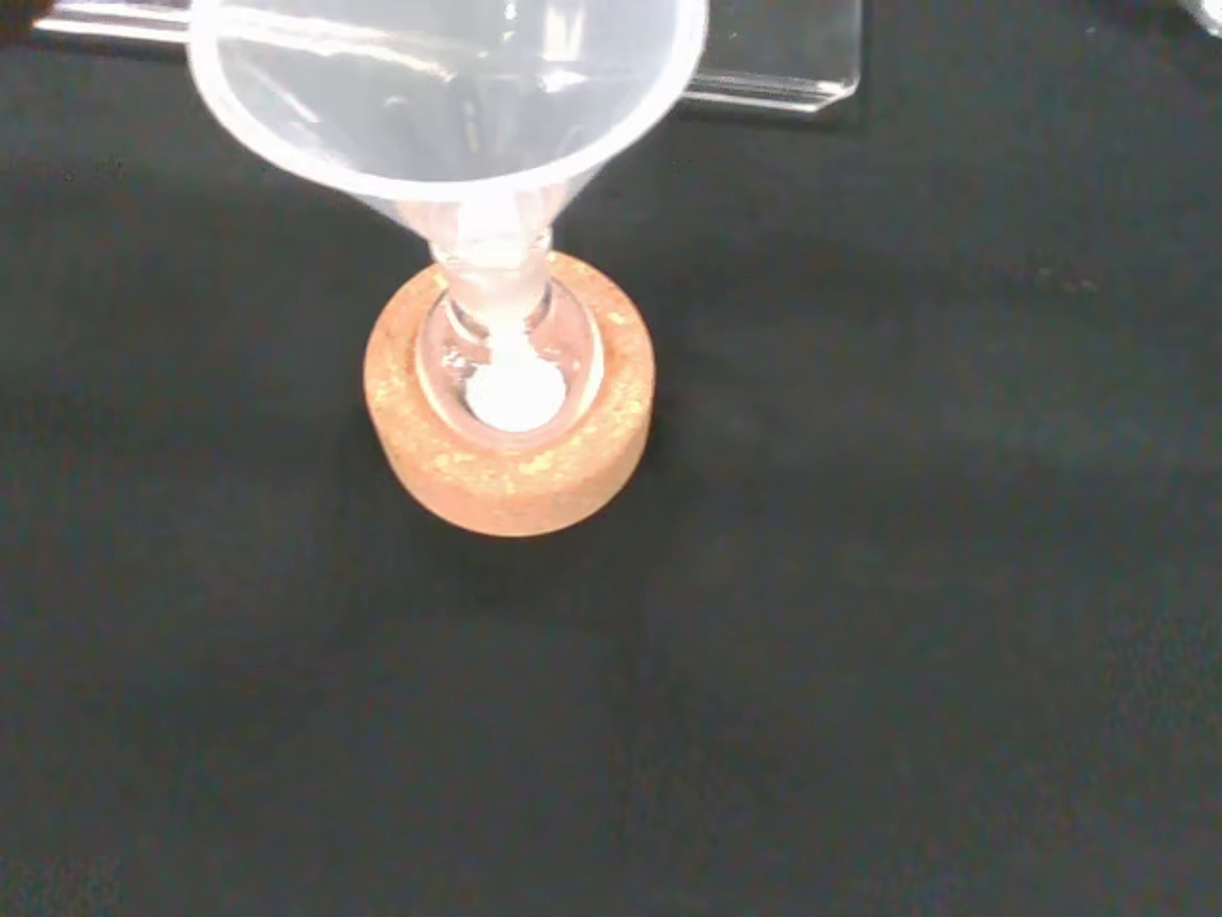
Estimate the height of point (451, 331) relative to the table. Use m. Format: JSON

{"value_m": 0.048}

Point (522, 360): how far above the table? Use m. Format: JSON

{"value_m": 0.045}

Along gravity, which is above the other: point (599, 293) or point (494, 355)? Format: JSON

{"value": "point (494, 355)"}

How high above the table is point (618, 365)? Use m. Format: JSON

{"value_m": 0.029}

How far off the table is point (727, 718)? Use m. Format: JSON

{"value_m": 0.000}

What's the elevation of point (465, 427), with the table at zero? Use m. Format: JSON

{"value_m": 0.031}

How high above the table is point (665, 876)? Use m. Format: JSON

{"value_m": 0.000}

